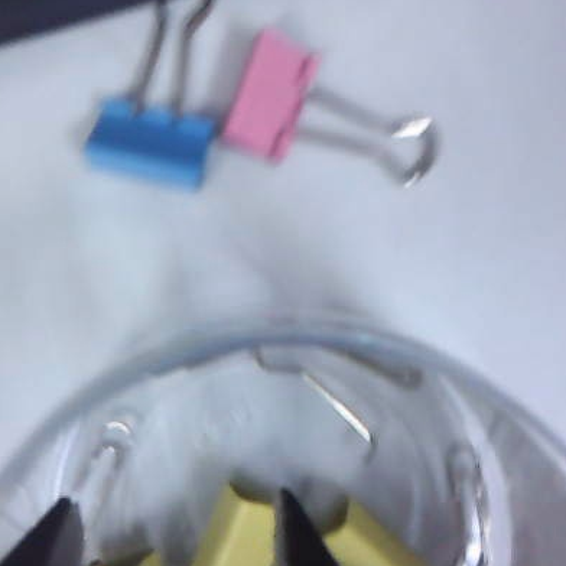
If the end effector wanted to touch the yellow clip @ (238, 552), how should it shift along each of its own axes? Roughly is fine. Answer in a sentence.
That's 1 cm right, 5 cm down and 3 cm forward.
